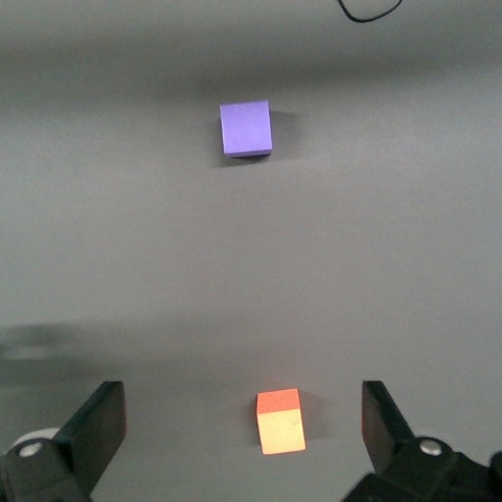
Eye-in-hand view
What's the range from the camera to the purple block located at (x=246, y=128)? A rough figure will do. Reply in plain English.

Approximately 51 centimeters.

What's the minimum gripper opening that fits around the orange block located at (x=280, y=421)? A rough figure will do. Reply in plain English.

Around 6 centimeters across.

